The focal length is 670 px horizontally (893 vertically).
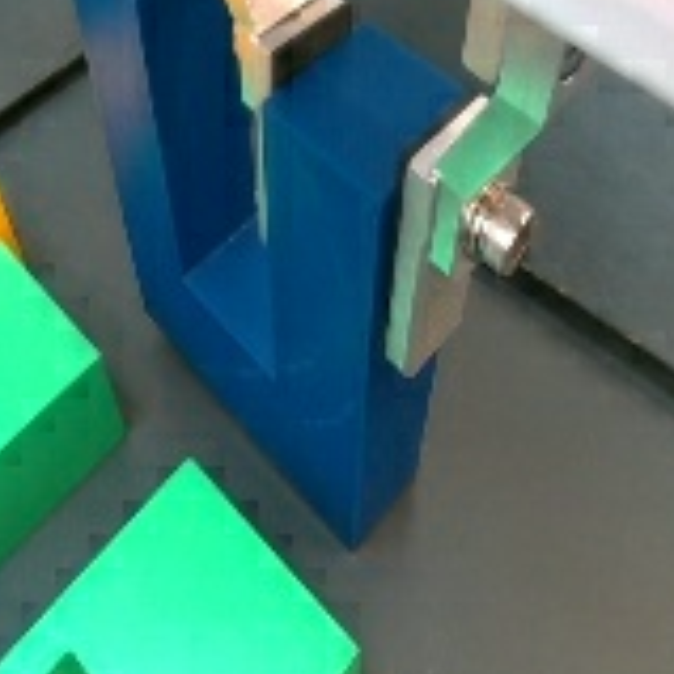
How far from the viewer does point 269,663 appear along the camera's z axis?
145 millimetres

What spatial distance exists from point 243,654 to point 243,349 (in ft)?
0.236

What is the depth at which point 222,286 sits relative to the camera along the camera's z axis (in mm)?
209

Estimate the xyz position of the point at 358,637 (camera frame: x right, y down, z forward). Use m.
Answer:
(0.006, 0.062, 0.178)

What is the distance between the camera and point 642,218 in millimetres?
219

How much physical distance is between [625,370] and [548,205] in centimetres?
4.9

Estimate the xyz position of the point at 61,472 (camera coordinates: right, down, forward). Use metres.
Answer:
(-0.084, 0.031, 0.197)

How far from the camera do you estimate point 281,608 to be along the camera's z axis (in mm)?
151

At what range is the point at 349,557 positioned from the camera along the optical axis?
19.1cm

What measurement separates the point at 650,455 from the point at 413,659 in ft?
0.299

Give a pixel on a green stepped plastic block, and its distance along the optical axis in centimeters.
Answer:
(48, 625), 15.0 centimeters

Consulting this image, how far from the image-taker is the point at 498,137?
11.8 centimetres

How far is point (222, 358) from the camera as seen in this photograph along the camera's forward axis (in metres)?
0.211

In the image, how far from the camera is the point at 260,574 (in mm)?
156

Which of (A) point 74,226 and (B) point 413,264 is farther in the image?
(A) point 74,226

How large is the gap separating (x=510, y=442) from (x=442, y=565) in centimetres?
4.1

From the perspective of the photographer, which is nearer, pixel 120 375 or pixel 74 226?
pixel 120 375

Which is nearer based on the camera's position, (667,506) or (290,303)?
(290,303)
